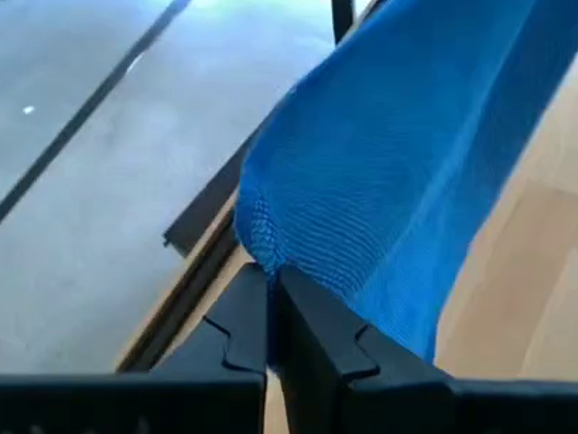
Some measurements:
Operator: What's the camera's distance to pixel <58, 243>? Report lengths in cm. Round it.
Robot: 143 centimeters.
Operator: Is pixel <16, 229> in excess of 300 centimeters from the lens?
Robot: No.
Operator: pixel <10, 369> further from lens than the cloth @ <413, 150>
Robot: Yes.
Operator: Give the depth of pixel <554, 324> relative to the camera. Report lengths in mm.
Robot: 365 millimeters.
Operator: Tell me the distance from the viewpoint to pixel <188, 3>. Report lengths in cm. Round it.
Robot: 194 centimeters.
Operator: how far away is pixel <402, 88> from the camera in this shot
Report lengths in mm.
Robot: 134 millimeters.
